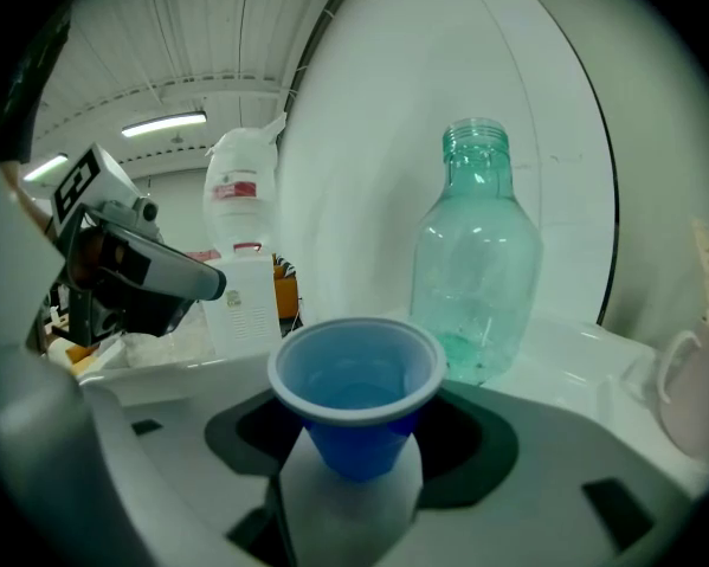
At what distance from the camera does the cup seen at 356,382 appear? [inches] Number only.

4.1

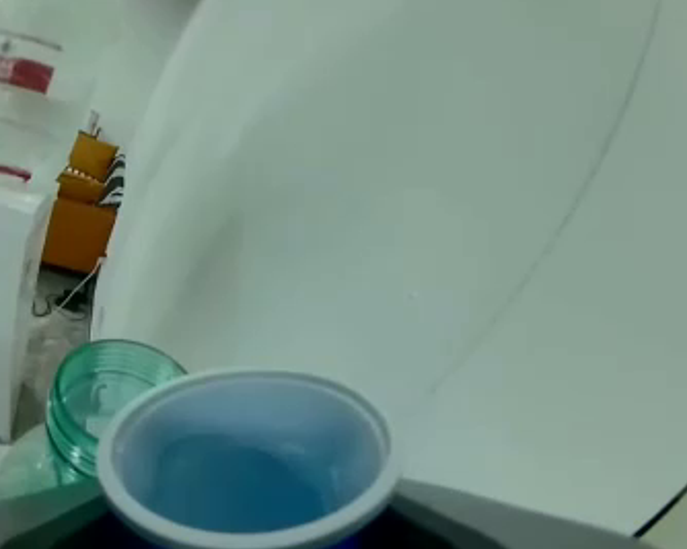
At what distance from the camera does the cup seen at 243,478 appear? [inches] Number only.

3.5

